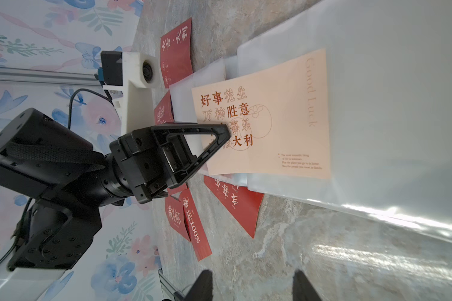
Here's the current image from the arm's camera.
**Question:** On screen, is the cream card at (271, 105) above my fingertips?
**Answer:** Yes.

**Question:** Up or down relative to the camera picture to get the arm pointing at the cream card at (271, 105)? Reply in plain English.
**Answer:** In the wrist camera frame, the gripper points at the cream card at (271, 105) by going up.

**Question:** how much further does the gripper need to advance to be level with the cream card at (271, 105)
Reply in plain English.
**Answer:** Along the tool axis, the cream card at (271, 105) sits beyond the tool tip by 12.9 centimetres.

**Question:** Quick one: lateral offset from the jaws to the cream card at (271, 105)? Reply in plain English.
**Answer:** To be in line with the cream card at (271, 105), the fingertips should slide 1.3 centimetres right.

